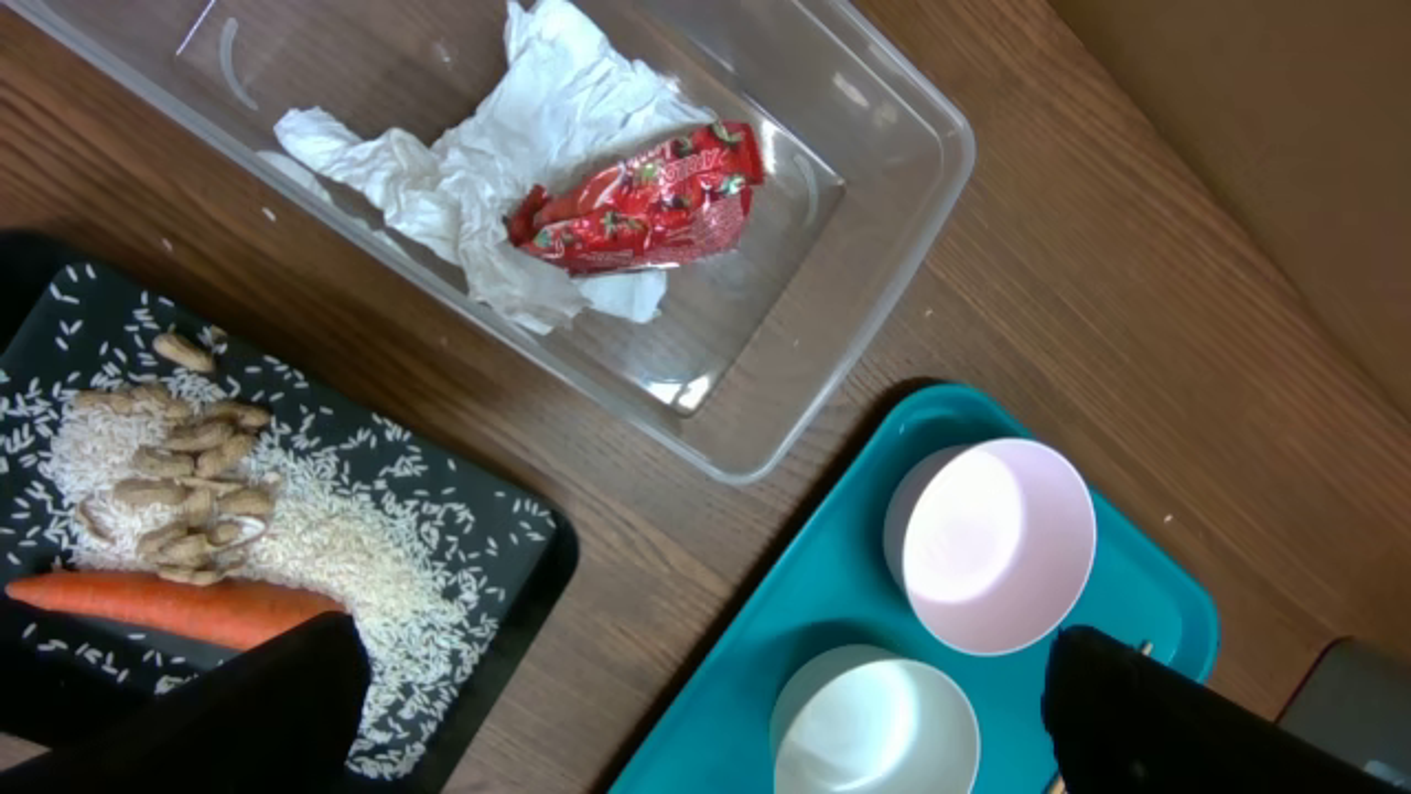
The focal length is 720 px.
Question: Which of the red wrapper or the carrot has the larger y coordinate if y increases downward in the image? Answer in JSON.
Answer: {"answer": "the carrot"}

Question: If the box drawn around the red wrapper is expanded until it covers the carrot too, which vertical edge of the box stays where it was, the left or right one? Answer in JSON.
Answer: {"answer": "right"}

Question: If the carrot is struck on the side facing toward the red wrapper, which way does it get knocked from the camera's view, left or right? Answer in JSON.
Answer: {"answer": "left"}

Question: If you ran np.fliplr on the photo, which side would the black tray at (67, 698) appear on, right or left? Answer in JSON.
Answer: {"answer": "right"}

